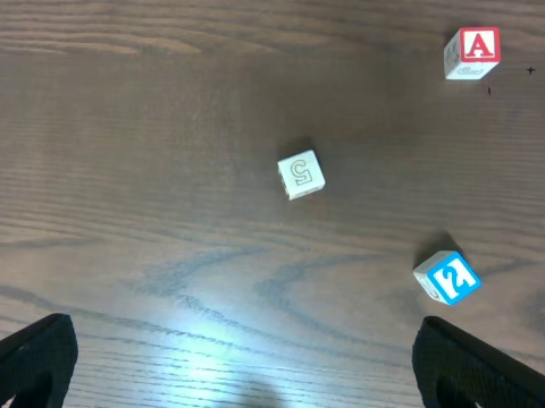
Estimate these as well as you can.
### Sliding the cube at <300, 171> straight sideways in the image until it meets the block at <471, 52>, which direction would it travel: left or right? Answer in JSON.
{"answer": "right"}

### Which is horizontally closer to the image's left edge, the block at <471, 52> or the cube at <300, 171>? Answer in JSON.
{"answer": "the cube"}

